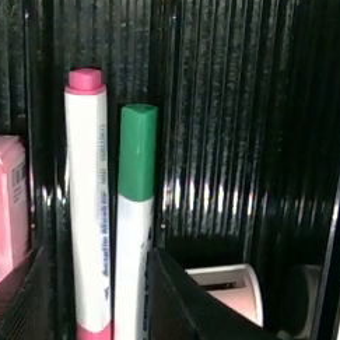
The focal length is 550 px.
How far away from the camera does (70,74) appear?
16.8cm

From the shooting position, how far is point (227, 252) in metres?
0.201

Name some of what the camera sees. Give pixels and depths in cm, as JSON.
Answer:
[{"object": "green pen", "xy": [135, 230], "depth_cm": 18.5}, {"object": "pink pen", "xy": [87, 216], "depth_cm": 18.0}]

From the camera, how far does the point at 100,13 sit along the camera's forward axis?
16.9 centimetres

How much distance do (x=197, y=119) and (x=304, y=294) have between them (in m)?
0.064

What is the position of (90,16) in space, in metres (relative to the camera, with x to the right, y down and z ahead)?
(-0.025, -0.047, 0.169)

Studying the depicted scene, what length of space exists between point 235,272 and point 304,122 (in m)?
0.055

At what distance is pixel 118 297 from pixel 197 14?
98mm

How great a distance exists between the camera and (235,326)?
0.089 m

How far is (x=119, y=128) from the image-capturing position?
0.596 feet

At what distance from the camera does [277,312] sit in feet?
0.645

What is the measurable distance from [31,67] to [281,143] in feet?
0.281

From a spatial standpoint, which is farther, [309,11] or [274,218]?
[274,218]

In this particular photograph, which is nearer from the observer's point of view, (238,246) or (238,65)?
(238,65)

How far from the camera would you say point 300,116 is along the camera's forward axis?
17.6cm

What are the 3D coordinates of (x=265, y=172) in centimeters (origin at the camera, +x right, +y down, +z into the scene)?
(3.2, 0.1, 19.2)

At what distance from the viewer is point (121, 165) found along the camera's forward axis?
18.1 centimetres
